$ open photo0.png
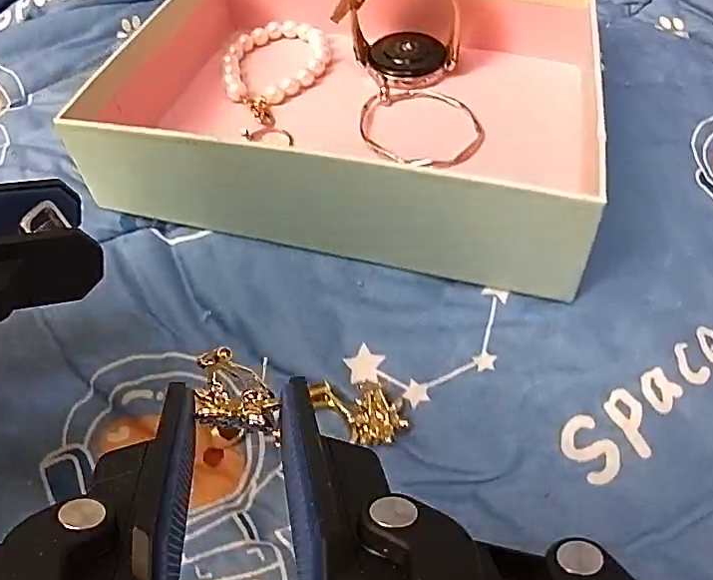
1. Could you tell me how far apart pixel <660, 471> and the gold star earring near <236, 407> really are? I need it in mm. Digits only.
129
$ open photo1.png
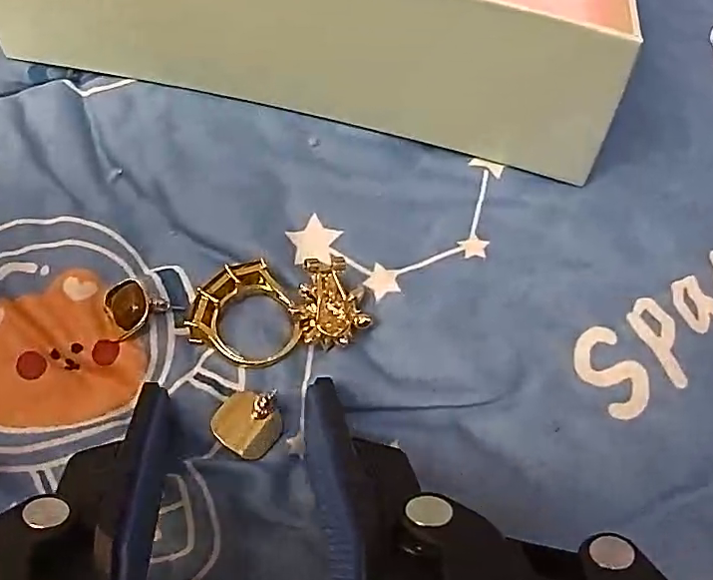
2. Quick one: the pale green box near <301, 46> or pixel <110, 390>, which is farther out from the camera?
pale green box near <301, 46>
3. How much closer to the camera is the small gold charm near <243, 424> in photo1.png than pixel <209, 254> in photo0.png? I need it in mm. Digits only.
104
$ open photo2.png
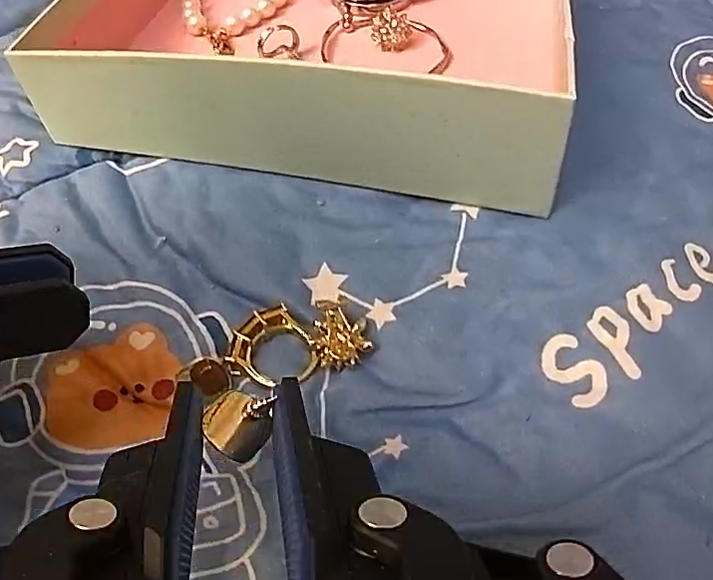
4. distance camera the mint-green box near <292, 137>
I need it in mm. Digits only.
189
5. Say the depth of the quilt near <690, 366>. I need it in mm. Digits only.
156
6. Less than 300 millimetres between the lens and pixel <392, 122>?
Yes.
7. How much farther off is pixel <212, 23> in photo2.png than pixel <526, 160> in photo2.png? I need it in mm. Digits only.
94
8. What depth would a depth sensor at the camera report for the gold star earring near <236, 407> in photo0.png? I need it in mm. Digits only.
119
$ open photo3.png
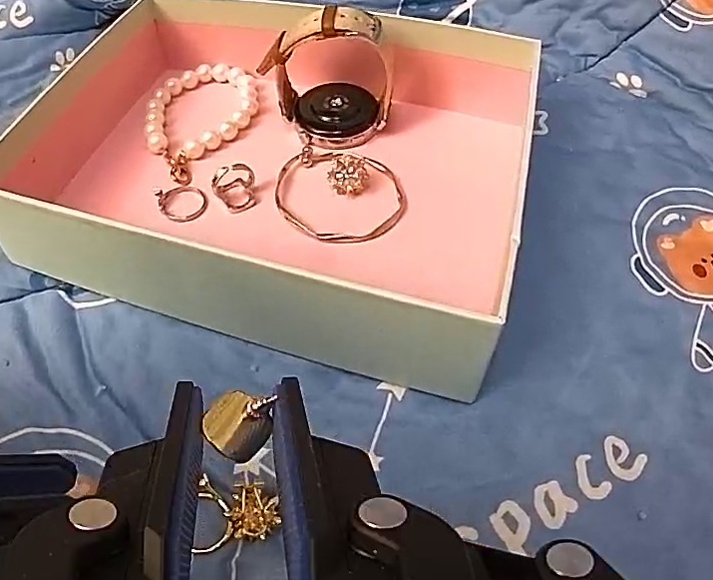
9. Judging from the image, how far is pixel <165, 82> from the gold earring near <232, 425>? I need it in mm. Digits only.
245
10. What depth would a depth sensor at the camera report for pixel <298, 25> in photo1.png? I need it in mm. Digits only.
139
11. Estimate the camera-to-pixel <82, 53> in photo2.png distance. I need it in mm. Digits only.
179
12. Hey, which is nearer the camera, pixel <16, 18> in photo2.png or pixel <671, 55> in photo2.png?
pixel <671, 55> in photo2.png
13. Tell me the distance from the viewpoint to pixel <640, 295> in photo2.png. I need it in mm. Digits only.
170
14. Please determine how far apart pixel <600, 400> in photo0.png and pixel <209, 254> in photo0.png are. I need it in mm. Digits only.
149
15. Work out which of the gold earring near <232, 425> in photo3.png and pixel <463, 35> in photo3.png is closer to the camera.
gold earring near <232, 425> in photo3.png
